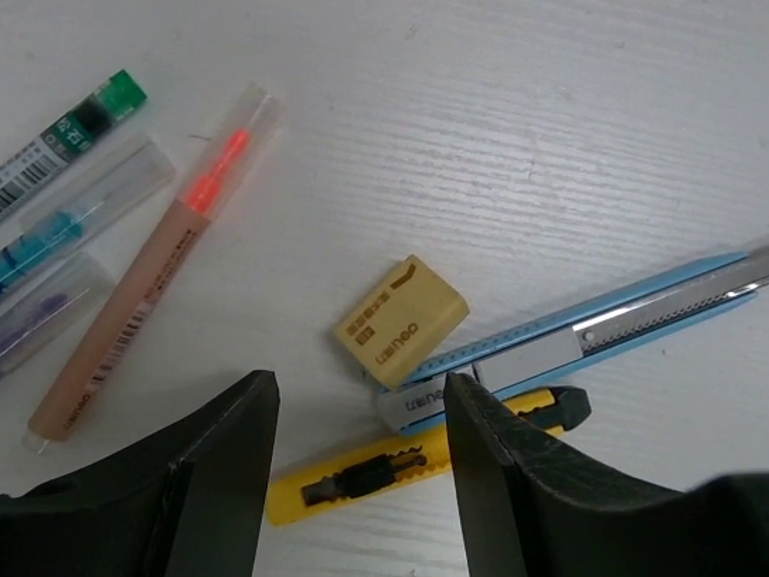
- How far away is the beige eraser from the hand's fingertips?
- 1.0 inches.
